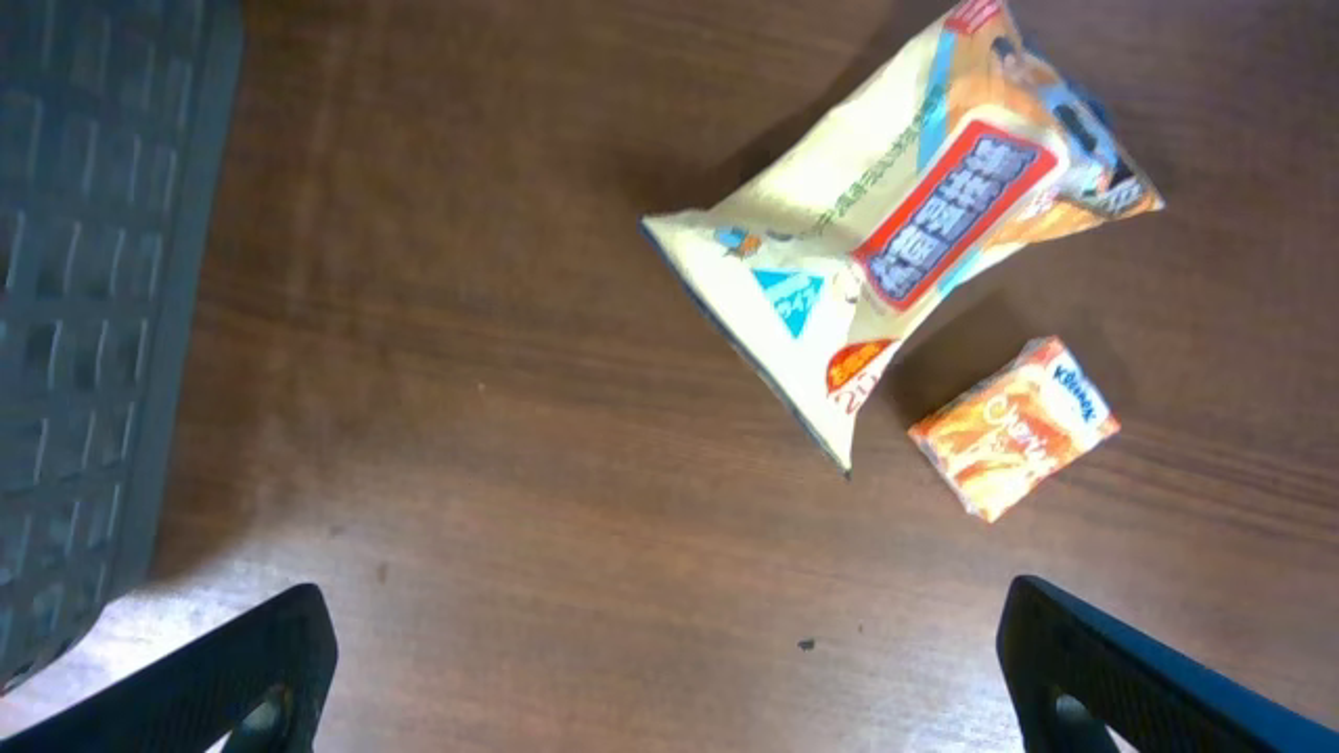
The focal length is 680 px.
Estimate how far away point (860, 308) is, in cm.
27.2
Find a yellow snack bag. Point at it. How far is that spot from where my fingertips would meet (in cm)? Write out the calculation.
Where the fingertips would meet: at (664, 619), depth ≈ 9.5 cm
Yellow snack bag: at (965, 164), depth ≈ 28.0 cm
Forward = object depth − fingertip depth = 28.0 − 9.5 = 18.5 cm
Right of the fingertips ≈ 12.3 cm
Down from the fingertips ≈ -12.3 cm
Straight-line distance = √(forward² + right² + down²) = √(18.5² + 12.3² + (-12.3)²) = 25.4 cm
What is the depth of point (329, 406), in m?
0.34
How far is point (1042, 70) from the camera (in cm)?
28.8
